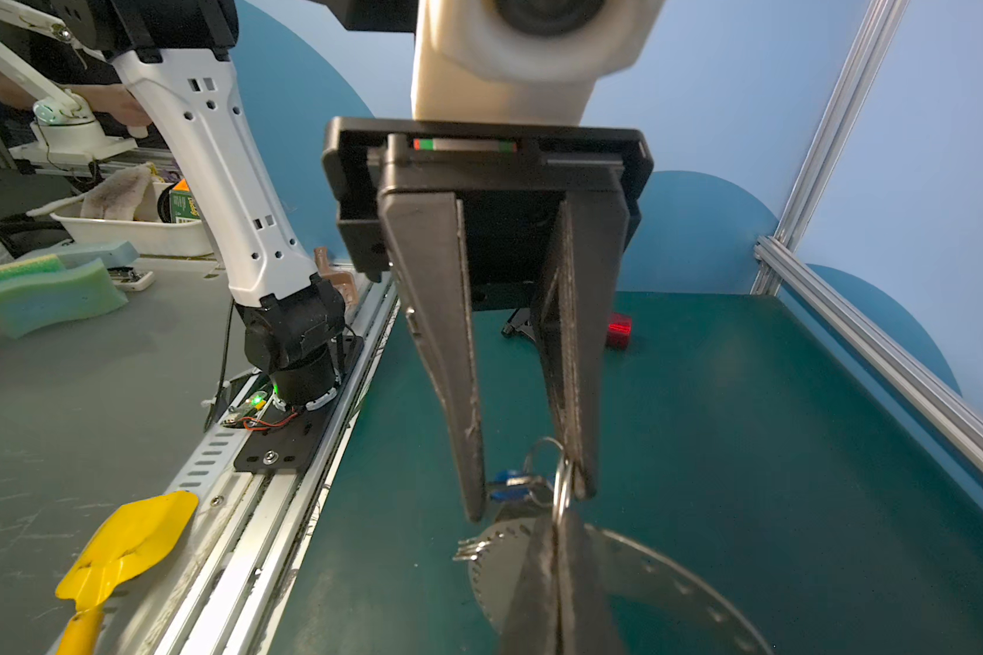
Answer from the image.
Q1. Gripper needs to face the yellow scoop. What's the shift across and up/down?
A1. In its own frame, the gripper should go toward the yellow scoop by 0.338 meters to the left and 0.211 meters down.

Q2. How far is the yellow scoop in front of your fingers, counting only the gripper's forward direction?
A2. Measured along the approach axis, the fingertips are short of the yellow scoop by 0.142 meters.

